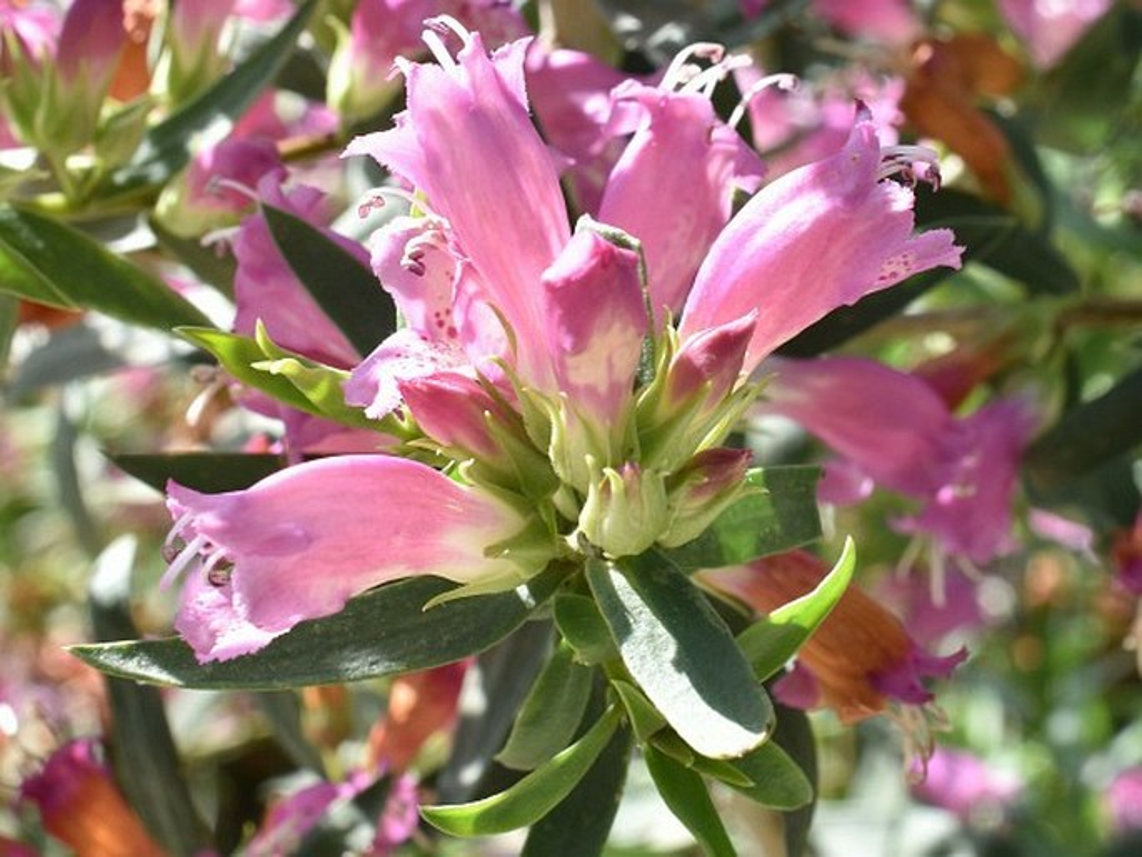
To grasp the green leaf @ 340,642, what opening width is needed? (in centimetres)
0.8 cm
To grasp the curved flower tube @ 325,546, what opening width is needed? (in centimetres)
1.0 cm
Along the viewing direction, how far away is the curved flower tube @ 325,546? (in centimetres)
16.8 cm
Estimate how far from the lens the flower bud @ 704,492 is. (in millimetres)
170 mm
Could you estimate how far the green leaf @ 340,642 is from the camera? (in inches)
6.9 in
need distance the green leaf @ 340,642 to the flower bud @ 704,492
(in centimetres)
2.7 cm
